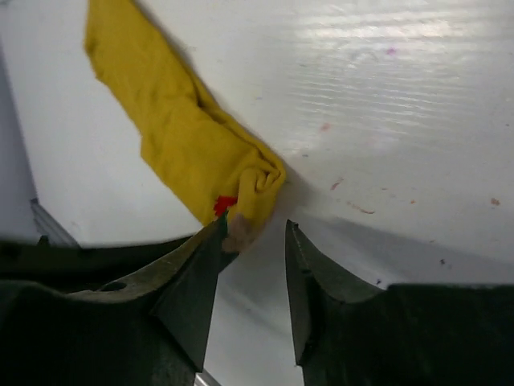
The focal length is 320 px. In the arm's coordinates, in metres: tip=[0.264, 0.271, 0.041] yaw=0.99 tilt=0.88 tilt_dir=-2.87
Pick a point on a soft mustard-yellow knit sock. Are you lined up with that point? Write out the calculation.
Soft mustard-yellow knit sock: pixel (214, 165)
Where the gripper would land if lowered straight down: (296, 209)
Error right in the image ≈ -0.052 m
Error up in the image ≈ 0.019 m
Image right, in the arm's axes = (cos(yaw), sin(yaw)) = (cos(0.99), sin(0.99)) = (0.549, 0.836)
Image up, in the arm's axes = (-sin(yaw), cos(yaw)) = (-0.836, 0.549)
Move = error right × image right + error up × image up = -0.052 × (0.549, 0.836) + 0.019 × (-0.836, 0.549) = (-0.044, -0.033) m
Target = tip + move = (0.264, 0.271) + (-0.044, -0.033) = (0.220, 0.238) m
Distance to move = √((-0.044)² + (-0.033)²) = 0.055 m
Lined up (within 0.02 m)? 0.055 ≥ 0.02, so no
